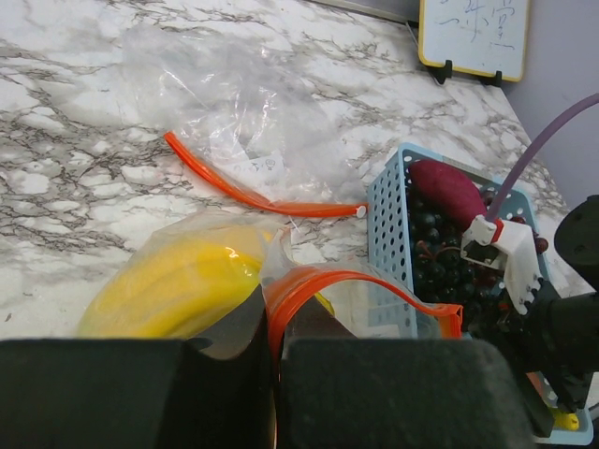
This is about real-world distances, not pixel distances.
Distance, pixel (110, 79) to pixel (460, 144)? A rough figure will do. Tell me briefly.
Straight line: 52 cm.
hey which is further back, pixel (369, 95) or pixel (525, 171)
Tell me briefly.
Pixel (525, 171).
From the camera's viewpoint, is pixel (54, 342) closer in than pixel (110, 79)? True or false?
true
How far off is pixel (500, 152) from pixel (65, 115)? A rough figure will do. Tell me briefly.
About 66 cm, straight-line.
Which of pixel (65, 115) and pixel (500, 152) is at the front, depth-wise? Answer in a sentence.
The nearer one is pixel (65, 115).
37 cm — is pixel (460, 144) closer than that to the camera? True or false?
false
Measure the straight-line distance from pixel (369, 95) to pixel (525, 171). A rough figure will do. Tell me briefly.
Looks like 34 cm.
